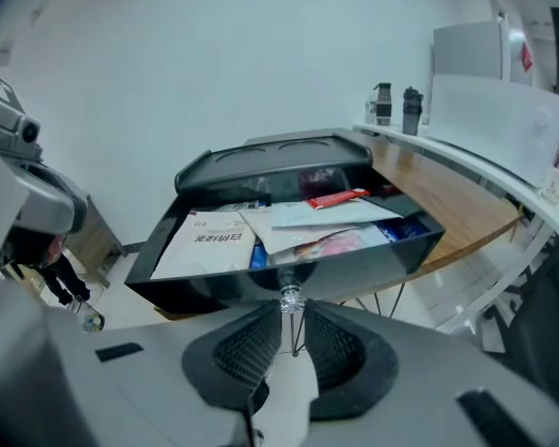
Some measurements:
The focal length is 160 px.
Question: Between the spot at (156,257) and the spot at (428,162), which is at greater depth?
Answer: The spot at (428,162) is further away.

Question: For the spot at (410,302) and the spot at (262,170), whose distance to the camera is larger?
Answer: The spot at (410,302) is further away.

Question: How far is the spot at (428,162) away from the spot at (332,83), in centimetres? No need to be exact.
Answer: It comes to 76 cm.

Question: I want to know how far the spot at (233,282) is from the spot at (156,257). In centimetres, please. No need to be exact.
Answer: Close to 9 cm.

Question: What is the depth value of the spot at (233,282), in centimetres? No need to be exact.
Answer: Looks like 11 cm.

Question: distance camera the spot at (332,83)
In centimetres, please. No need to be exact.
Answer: I'd estimate 73 cm.

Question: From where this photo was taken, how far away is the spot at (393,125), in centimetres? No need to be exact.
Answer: 71 cm, roughly.

